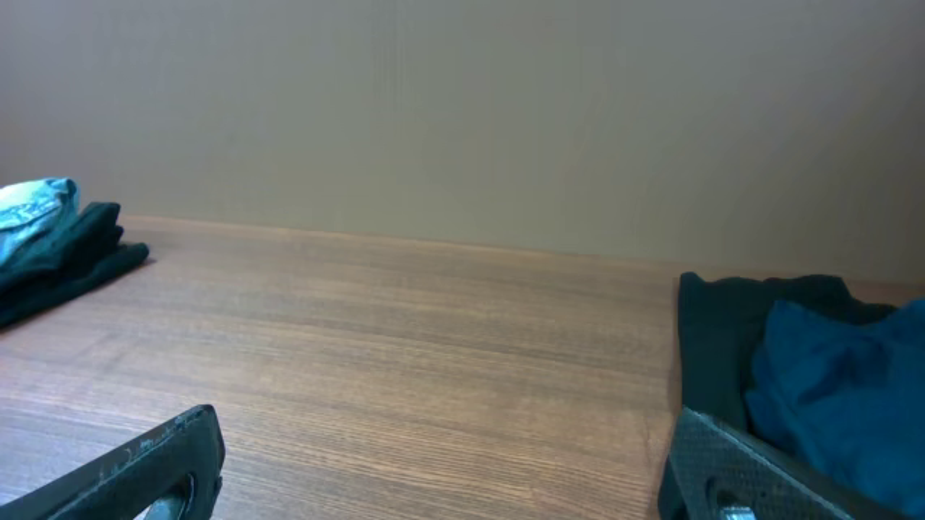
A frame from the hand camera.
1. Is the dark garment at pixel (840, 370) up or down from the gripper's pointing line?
down
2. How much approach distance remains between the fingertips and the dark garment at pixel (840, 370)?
217 millimeters
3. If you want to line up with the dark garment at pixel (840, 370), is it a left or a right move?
right
